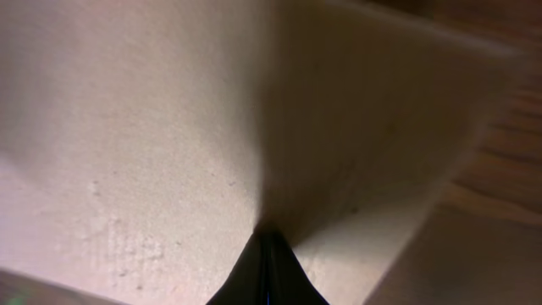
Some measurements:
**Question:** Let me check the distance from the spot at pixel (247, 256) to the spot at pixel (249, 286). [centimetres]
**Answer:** Looks like 1.5 cm.

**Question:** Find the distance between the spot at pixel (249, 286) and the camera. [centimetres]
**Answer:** 5.8 cm.

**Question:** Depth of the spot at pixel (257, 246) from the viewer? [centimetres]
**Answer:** It's 7.9 cm away.

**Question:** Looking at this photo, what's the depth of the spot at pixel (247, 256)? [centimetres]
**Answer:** About 7.3 cm from the camera.

